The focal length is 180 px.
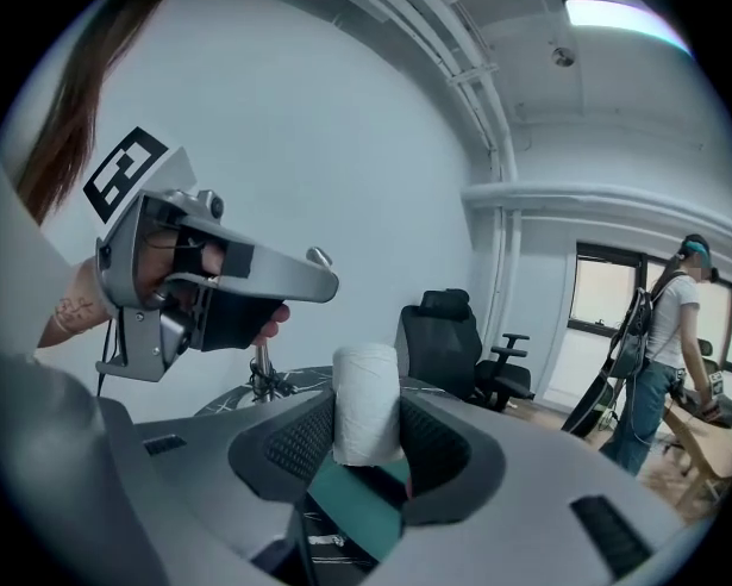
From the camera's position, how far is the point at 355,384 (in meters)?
0.096

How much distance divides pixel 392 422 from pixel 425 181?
56.02 inches

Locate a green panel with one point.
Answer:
[352,499]

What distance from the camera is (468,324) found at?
1109 mm

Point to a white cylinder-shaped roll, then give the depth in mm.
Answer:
(367, 404), 92 mm

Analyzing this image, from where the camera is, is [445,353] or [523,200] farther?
[523,200]

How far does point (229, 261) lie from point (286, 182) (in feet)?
2.192

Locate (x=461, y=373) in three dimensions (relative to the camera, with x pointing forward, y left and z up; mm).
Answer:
(988, -605, -510)

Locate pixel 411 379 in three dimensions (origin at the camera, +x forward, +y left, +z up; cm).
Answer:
(61.8, -17.0, -32.6)

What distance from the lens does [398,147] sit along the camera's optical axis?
0.911m

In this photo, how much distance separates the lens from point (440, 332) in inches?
43.49

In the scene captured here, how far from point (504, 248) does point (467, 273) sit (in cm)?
49.6

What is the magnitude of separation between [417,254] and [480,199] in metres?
1.101

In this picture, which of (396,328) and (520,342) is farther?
(520,342)

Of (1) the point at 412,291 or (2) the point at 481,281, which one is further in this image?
(2) the point at 481,281

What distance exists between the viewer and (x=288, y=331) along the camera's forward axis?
0.668m

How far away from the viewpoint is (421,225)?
45.76 inches

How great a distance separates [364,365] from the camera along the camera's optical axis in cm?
9.8

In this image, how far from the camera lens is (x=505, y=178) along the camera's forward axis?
1.400m
